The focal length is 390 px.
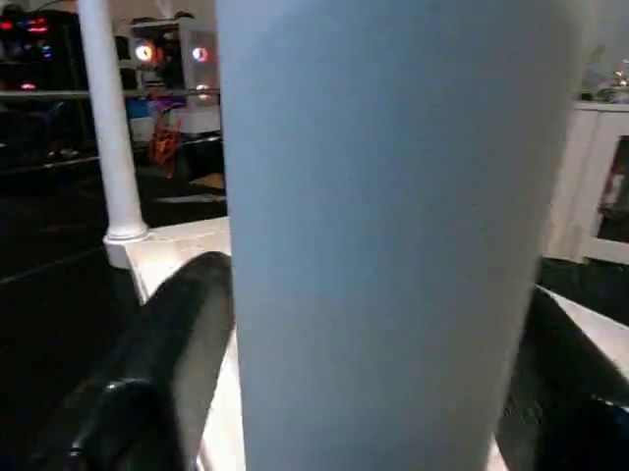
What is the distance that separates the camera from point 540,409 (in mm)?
67

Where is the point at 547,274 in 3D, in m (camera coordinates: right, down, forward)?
(0.277, 0.042, 0.455)

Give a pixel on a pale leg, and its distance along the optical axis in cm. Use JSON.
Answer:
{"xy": [393, 225], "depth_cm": 4.9}

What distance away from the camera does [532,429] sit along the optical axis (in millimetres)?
69

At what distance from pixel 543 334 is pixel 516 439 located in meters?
0.022

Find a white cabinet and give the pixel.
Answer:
(590,185)

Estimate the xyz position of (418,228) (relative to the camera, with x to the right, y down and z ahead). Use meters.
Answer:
(0.013, -0.001, 0.049)

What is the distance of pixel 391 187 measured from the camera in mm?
47

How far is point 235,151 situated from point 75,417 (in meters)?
0.042

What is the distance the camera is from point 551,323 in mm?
71

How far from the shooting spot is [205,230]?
50.0 cm

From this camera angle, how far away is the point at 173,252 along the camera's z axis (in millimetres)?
438

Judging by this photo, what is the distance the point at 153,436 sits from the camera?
0.058 meters

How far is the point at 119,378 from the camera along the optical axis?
55 mm
